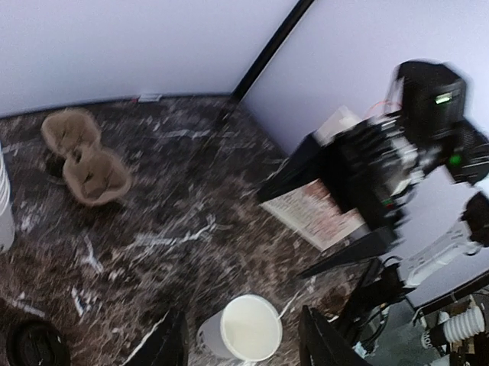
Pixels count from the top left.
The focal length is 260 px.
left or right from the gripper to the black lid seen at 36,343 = left
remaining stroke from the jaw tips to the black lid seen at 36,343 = 0.055 m
